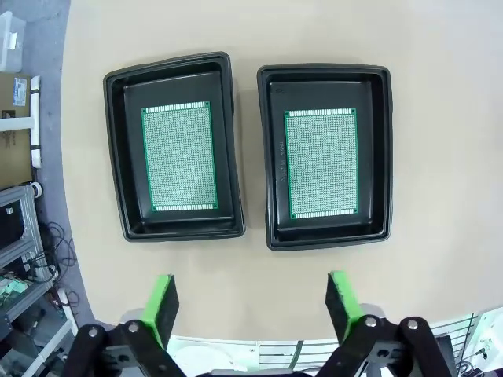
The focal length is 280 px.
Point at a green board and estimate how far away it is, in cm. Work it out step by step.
Position in the image: (322, 137)
Endpoints: (320, 110), (326, 215)
Apparent span = sqrt((326 - 320)**2 + (215 - 110)**2) = 105 px
True span ~ 11.8 cm
Depth = focal length * true span / apparent span = 280 * 11.8 / 105 = 31.5 cm
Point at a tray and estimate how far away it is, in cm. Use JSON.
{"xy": [328, 100], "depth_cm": 28.7}
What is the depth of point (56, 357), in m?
1.56
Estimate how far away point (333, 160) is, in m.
0.30
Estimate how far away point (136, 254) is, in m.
0.34
